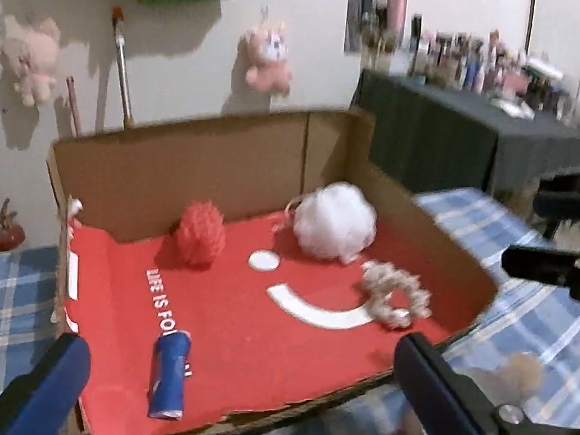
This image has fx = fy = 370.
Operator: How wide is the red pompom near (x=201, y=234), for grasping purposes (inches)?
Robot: 1.9 in
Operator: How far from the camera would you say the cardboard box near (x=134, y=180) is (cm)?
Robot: 37.8 cm
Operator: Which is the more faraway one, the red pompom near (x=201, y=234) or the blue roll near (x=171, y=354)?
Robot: the red pompom
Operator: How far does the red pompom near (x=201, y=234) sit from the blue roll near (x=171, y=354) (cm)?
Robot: 12.5 cm
